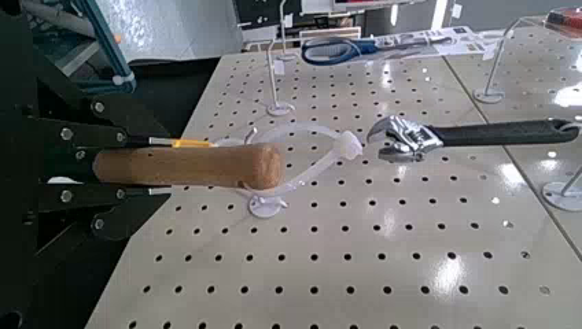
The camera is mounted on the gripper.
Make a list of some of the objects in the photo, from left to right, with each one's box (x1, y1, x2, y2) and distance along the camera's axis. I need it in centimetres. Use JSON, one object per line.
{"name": "white metal hook", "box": [266, 40, 295, 117], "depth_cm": 42.8}
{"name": "blue scissors", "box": [302, 37, 452, 66], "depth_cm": 34.9}

